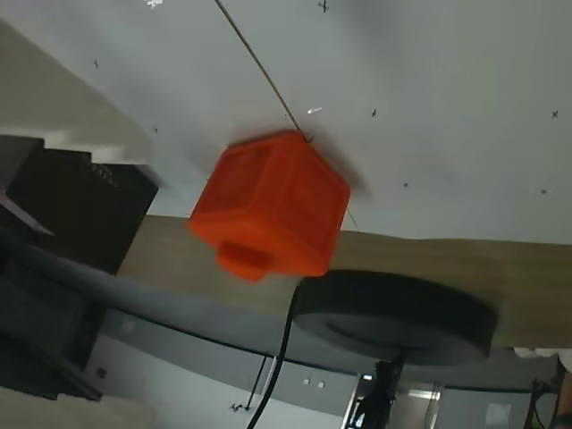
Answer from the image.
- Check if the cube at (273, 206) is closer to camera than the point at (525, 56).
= no
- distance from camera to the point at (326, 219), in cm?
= 15.7
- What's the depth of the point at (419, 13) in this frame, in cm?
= 8.7
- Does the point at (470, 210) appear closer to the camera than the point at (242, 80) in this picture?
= no
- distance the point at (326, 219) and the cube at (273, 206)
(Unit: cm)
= 3.0
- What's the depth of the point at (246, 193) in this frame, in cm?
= 13.8
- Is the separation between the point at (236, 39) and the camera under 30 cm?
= yes
